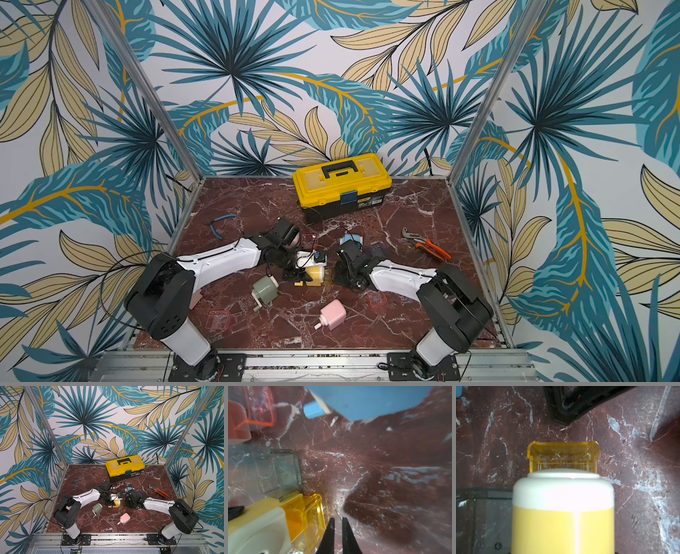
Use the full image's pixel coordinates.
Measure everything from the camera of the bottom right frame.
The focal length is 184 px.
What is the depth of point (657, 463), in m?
0.153
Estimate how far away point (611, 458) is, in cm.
15.5
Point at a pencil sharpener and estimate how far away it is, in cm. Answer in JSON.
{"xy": [562, 542], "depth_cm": 6.7}
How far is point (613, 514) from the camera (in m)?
0.079
